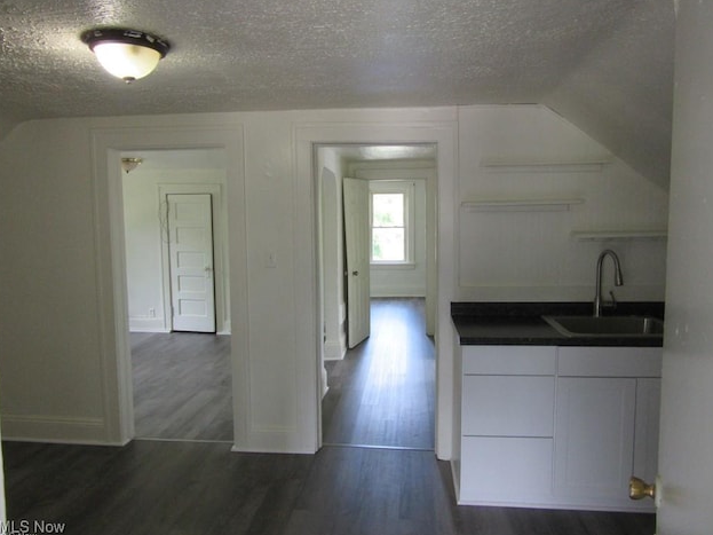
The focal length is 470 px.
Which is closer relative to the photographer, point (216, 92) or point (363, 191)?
point (216, 92)

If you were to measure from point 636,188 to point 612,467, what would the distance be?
1.55 meters

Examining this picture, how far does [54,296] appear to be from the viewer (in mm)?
3140

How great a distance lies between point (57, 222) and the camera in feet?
10.1

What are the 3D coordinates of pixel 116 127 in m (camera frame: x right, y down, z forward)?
(-1.52, -0.88, 3.00)

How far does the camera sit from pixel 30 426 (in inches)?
128

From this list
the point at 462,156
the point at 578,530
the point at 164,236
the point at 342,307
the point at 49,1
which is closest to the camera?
the point at 49,1

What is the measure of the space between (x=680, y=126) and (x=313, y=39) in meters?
1.32

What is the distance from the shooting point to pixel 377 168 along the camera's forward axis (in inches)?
264

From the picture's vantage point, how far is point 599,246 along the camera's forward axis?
2.79m

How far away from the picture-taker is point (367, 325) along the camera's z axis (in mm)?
6033

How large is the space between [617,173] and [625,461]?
1.57 meters

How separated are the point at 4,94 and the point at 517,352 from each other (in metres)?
2.96

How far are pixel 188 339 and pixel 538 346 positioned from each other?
4.91 meters

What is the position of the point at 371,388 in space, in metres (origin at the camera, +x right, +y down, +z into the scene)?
(0.13, 1.08, 4.19)

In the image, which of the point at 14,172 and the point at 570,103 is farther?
the point at 14,172

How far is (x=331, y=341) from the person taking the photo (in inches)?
199

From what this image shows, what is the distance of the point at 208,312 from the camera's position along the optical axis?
6391mm

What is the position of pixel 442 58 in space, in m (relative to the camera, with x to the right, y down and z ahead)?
(0.36, -0.87, 1.97)

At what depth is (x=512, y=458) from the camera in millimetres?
2373

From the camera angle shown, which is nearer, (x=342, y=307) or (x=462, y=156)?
(x=462, y=156)

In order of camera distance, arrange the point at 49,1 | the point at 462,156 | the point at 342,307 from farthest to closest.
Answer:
the point at 342,307 > the point at 462,156 > the point at 49,1

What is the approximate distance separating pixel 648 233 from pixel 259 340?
2.39 metres
